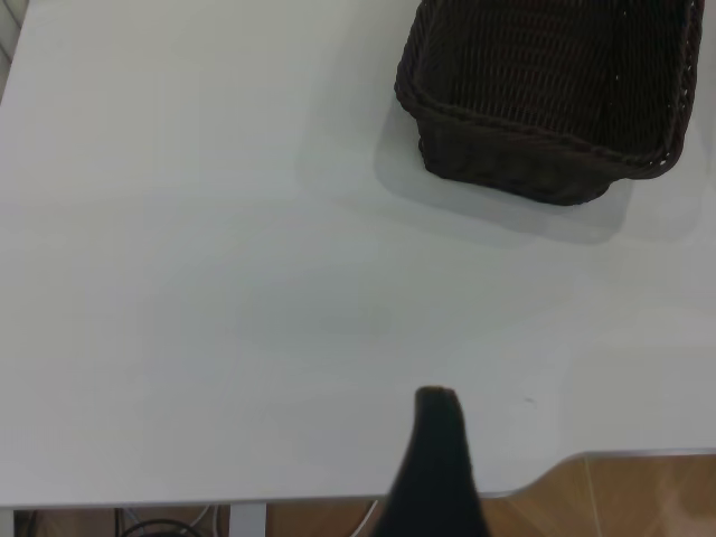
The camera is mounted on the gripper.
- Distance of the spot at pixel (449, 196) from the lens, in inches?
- Estimated at 21.6 in.
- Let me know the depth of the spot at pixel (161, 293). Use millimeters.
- The depth is 503 mm.
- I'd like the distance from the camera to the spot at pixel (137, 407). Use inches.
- 18.4 in or so.
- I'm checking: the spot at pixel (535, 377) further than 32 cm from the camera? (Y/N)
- Y
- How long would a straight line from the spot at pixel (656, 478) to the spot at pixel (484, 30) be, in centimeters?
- Around 90.9 cm, point to point.
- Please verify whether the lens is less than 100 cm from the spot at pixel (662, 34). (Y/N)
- Y
